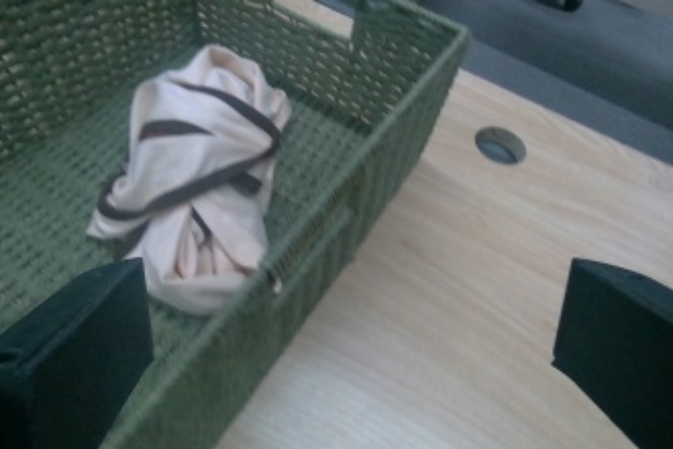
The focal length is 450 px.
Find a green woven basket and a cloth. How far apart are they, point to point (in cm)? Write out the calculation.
Green woven basket: pixel (15, 74), depth ≈ 30.4 cm
Cloth: pixel (182, 205), depth ≈ 27.8 cm
Offset in the image plane ≈ 15.5 cm
Depth offset = 30.4 - 27.8 = 2.6 cm
Distance = √(offset in the image plane² + depth offset²) = √(15.5² + 2.6²) = 15.7 cm
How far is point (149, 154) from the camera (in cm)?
27.4
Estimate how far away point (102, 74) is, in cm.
37.0
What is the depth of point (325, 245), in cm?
24.6
